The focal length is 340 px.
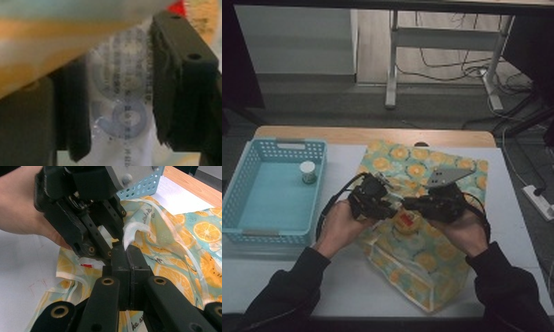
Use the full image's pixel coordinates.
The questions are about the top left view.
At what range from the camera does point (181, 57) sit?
8.2 cm

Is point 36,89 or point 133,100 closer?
point 36,89

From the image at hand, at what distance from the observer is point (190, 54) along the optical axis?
0.278 feet

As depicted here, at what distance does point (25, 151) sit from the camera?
2.36 inches

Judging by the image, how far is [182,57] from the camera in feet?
0.27

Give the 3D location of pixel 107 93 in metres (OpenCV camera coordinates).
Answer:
(-0.001, 0.003, 0.100)

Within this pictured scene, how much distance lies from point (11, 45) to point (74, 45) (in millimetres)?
15

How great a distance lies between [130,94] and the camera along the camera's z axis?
0.329 ft

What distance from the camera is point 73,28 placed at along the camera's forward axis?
74 mm

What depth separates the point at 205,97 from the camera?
8.6cm

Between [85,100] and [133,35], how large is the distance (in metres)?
0.03

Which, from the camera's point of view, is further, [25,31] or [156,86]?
[156,86]

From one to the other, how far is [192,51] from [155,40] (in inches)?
0.62

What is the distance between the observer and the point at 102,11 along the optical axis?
0.07 metres

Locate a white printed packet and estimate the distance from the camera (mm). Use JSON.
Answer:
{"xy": [118, 114], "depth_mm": 100}

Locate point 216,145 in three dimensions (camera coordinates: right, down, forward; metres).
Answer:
(0.026, 0.015, 0.084)

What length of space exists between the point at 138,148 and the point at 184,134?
0.054 ft
